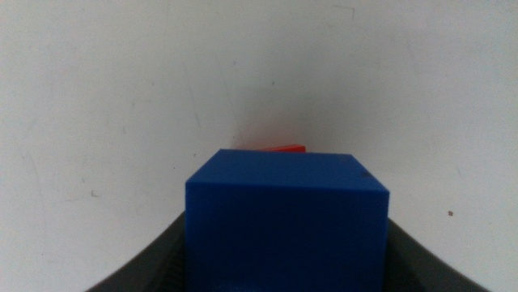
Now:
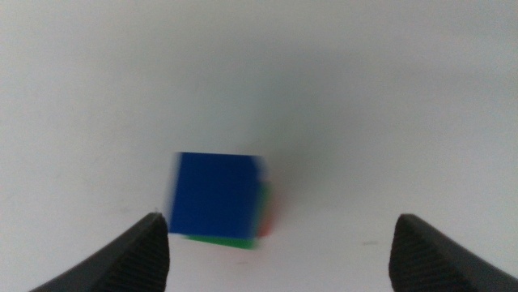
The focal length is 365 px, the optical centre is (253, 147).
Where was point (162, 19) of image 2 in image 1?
out of view
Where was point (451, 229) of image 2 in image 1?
out of view
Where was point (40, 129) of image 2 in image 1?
out of view
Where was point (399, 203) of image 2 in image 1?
[488, 152]
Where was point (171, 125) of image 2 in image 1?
[148, 53]
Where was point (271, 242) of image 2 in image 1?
hidden
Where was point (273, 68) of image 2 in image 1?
out of view
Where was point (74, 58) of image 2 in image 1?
out of view
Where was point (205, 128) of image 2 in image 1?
[203, 56]
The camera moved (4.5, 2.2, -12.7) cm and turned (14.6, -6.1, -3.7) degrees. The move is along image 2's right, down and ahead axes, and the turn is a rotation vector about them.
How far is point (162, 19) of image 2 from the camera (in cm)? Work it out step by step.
Match in image 1: out of view, so can't triangulate
Depth ≈ 42.1 cm
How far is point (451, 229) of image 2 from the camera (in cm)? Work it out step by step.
Match in image 1: out of view, so can't triangulate
Depth ≈ 34.4 cm
